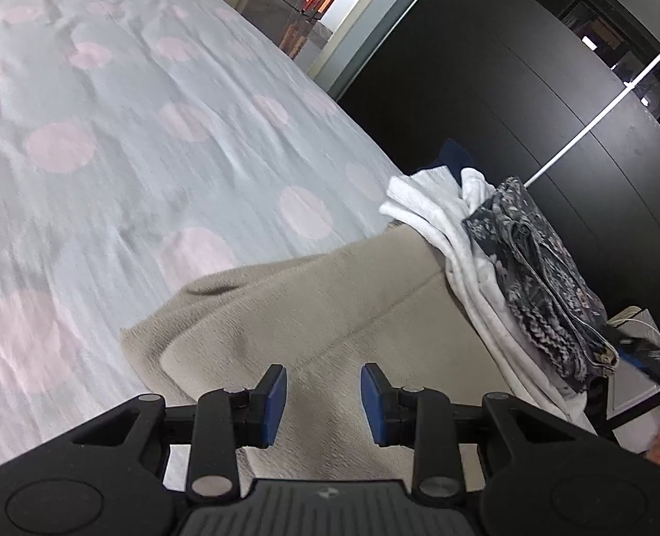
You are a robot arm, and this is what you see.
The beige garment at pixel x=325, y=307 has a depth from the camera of 9.8in.
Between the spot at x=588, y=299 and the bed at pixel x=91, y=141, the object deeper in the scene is the spot at x=588, y=299.
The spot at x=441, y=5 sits 47.2in from the camera.
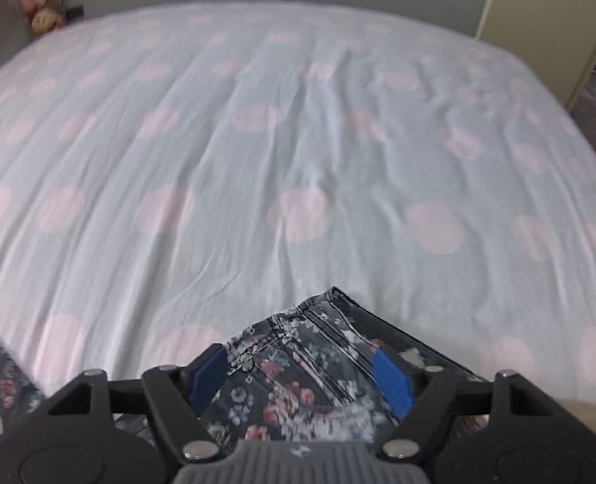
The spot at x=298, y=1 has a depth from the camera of 52.7in.
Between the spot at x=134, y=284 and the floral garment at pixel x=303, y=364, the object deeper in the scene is the spot at x=134, y=284.
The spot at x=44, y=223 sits 12.9in from the camera.
